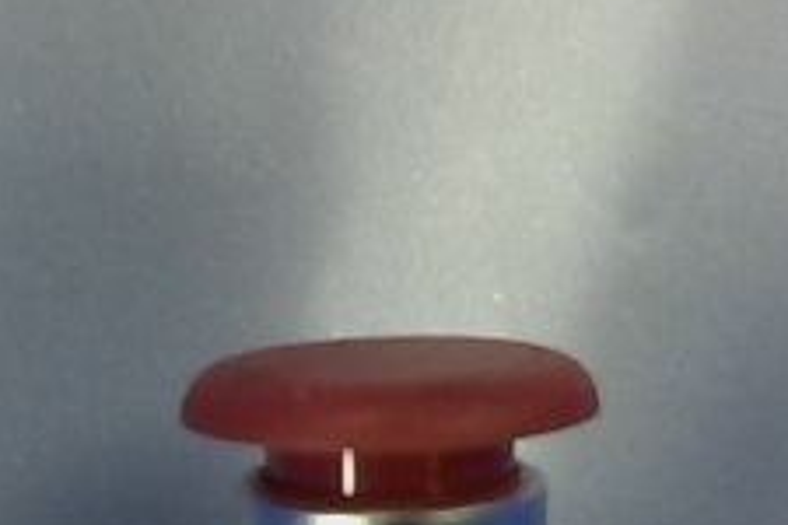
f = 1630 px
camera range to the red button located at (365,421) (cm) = 15
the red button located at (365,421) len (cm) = 4
